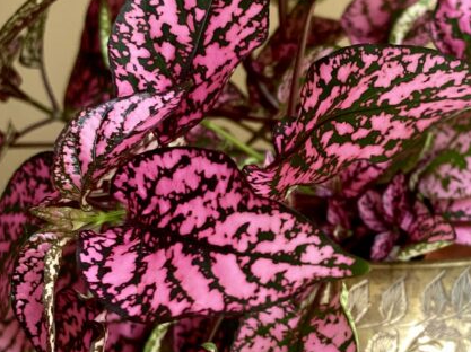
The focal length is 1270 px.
Query: Could you tell me how far apart the plant stem at pixel [299, 60] and the point at [219, 0] really are (cm)? Round it. Just the number.
Result: 6
Query: How far off is the plant stem at pixel [299, 60] from whoever took this picture (cm)? Round it. Just the number.
Result: 39
Query: Which is further into the scene, the point at [444, 337] or the point at [183, 194]?
Result: point at [444, 337]
Query: Need depth of the point at [230, 207] from the camera. Answer in cm. Round it. Just the number.
Result: 30
Query: How much is the distance from the point at [230, 207] to the point at [444, 337] (cm)? Round it. Just the number.
Result: 11
Query: Depth of the point at [219, 0] from the viewer (cm)? Round it. Just the number.
Result: 34
